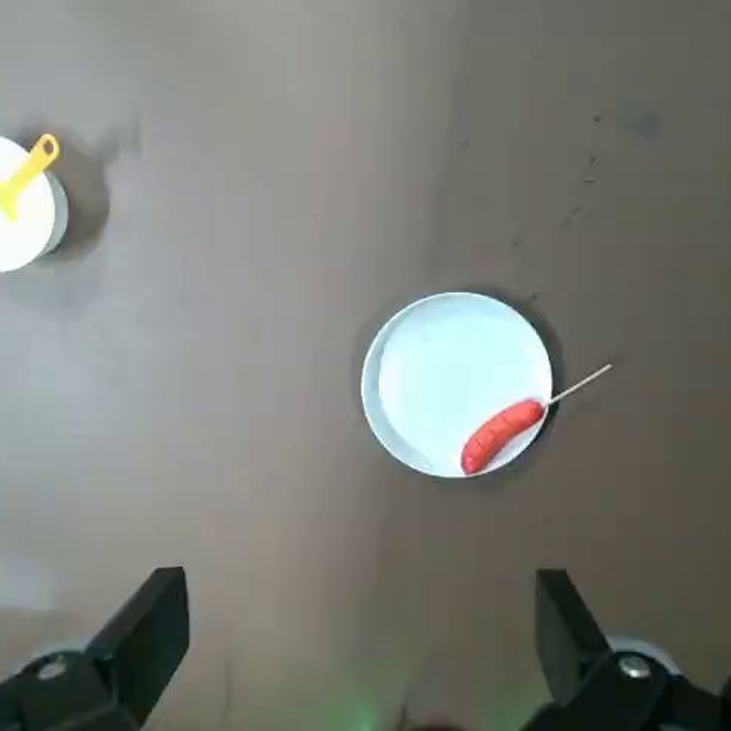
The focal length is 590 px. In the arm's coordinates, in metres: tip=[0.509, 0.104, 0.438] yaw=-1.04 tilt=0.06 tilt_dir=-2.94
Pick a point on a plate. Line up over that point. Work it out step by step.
Plate: at (442, 367)
Going straight down, the gripper lands at: (399, 347)
Error right in the picture ~ 0.042 m
Error up in the picture ~ -0.021 m
Picture right, in the arm's axes = (cos(yaw), sin(yaw)) = (cos(-1.04), sin(-1.04)) = (0.506, -0.862)
Picture up, in the arm's axes = (-sin(yaw), cos(yaw)) = (0.862, 0.506)
Move = error right * picture right + error up * picture up = 0.042 * (0.506, -0.862) + (-0.021) * (0.862, 0.506) = (0.003, -0.047) m
New position = tip + move = (0.509, 0.104) + (0.003, -0.047) = (0.512, 0.057) m
Length of the move = sqrt(0.003**2 + (-0.047)**2) = 0.047 m
Already lined up (within 0.02 m)? 0.047 >= 0.02, so no
